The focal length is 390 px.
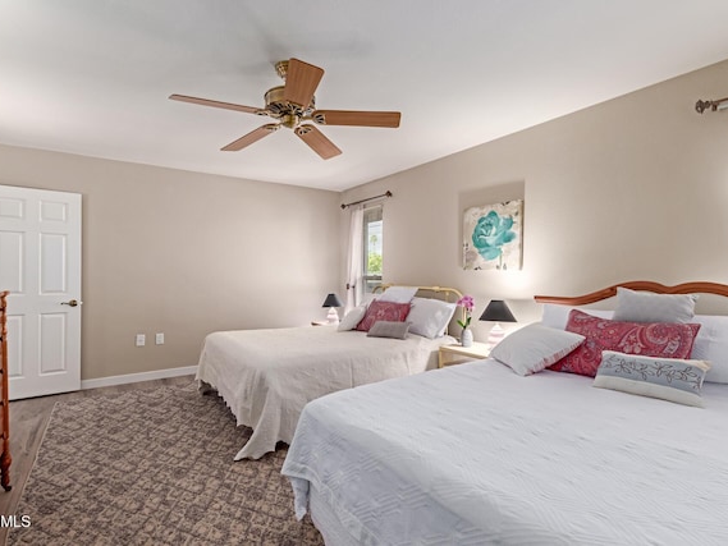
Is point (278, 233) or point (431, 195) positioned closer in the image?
point (431, 195)

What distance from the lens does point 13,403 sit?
354 centimetres

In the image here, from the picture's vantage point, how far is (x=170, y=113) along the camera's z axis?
9.74 ft

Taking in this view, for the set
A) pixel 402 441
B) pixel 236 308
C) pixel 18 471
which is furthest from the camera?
pixel 236 308

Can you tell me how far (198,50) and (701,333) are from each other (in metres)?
3.14

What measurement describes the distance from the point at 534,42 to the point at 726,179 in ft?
4.66

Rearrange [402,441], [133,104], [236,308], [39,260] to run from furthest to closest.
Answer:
[236,308] > [39,260] > [133,104] > [402,441]

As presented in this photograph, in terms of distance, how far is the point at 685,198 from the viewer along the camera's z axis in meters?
2.54

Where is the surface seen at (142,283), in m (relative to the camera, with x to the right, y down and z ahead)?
(-2.55, 0.12, 4.37)

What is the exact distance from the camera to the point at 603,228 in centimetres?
294

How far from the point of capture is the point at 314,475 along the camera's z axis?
1630mm

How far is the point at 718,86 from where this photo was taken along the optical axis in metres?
2.41

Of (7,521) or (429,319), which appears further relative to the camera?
(429,319)

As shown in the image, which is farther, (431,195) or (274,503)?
(431,195)

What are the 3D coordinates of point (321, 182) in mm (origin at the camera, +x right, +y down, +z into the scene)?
(-590, -1249, 5317)

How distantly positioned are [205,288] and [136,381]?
4.23ft

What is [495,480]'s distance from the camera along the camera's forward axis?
3.66ft

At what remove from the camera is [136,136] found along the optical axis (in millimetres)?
3448

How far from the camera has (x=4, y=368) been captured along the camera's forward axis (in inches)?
90.9

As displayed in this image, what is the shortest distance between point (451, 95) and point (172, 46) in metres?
1.79

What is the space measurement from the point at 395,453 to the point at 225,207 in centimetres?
431

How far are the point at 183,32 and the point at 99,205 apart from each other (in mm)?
2922

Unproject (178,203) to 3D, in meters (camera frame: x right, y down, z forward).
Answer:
(-2.24, -0.83, 4.58)
